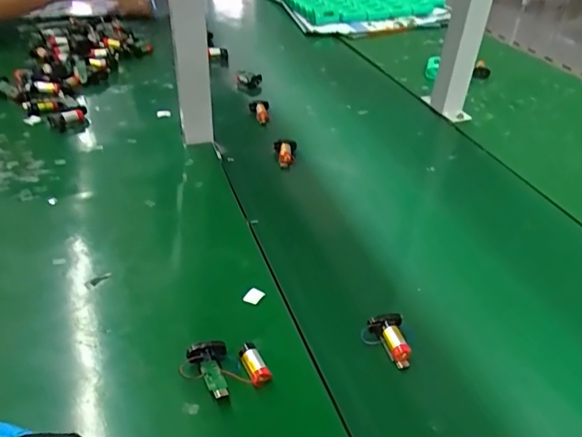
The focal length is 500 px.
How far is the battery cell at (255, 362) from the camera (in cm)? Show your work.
Edges: (244, 343), (265, 383)
Physical size ~ 3.8 cm
Apparent size = sqrt((265 - 244)**2 + (383 - 343)**2) = 45 px
Depth = focal length * physical size / apparent size = 500 * 3.8 / 45 = 42.2 cm
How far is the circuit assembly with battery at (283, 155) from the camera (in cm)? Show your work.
Edges: (285, 139), (285, 168)
Physical size ~ 4.2 cm
Apparent size = 168 - 139 = 29 px
Depth = focal length * physical size / apparent size = 500 * 4.2 / 29 = 72.4 cm
